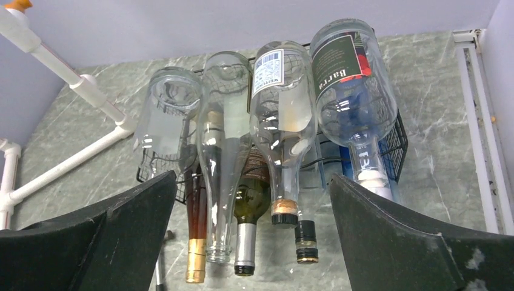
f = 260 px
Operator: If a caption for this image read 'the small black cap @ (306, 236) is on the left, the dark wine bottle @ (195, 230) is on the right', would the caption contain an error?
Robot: Yes.
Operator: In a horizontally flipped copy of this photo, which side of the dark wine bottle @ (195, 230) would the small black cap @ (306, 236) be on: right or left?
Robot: Left.
